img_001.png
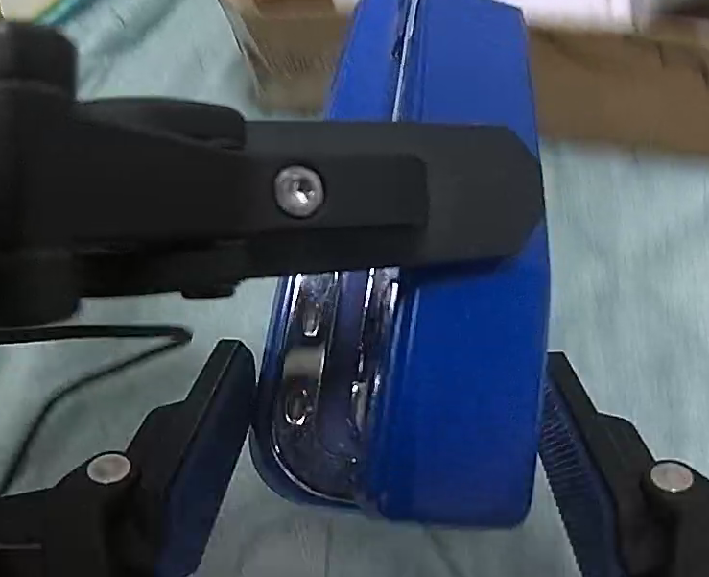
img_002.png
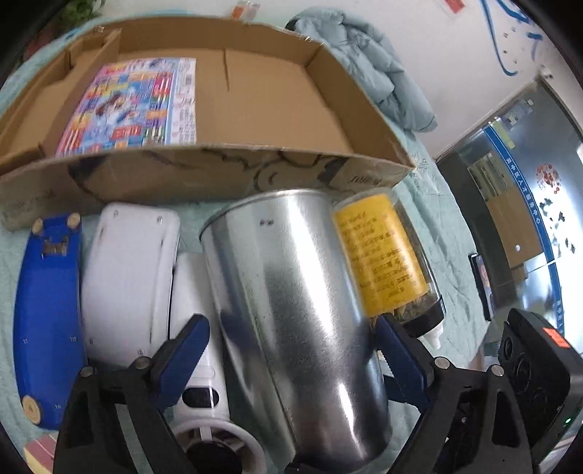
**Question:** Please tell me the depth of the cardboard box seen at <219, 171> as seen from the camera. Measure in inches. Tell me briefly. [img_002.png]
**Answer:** I'd estimate 5.6 inches.

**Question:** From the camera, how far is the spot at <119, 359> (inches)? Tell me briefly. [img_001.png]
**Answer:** Its depth is about 10.1 inches.

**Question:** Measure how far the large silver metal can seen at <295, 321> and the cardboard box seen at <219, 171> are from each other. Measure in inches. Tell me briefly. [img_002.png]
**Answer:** The distance is about 4.4 inches.

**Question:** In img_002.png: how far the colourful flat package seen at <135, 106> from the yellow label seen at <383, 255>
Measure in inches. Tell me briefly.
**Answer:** It's about 9.7 inches.

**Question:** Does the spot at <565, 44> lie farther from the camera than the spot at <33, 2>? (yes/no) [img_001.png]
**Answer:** no

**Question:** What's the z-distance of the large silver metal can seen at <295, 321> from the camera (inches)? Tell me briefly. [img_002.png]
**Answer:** Close to 3.6 inches.

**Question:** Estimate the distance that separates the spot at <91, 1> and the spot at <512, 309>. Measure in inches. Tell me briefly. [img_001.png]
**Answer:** Estimated: 21.5 inches.

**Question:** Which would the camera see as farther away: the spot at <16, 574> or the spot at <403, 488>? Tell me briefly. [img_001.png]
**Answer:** The spot at <403, 488> is the more distant one.

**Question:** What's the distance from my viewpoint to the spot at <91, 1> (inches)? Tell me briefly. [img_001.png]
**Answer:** That's 18.9 inches.

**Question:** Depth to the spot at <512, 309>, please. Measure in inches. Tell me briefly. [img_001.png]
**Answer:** Its depth is about 4.0 inches.

